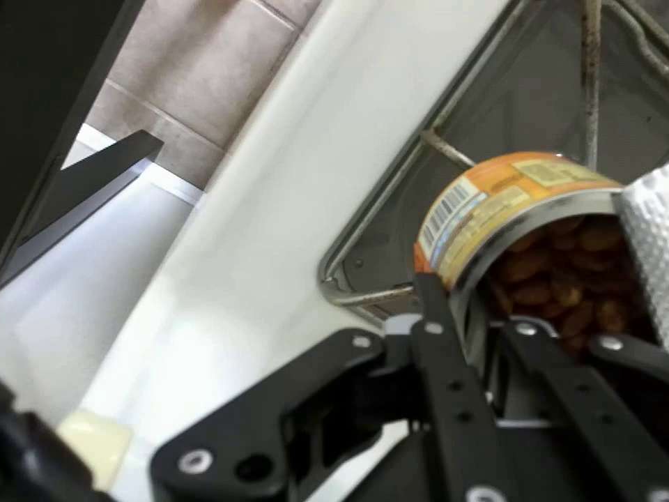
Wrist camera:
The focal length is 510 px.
Relative to the camera, the grates at pixel (592,77) sits at a depth of 24 cm.
The distance between the lens and point (387,277) is 31 cm.
Going straight from the grates at pixel (592,77) to point (511,115) covers 5 cm.
Checking the opened can at pixel (498,192) against point (511,115), the one with less depth is the opened can at pixel (498,192).
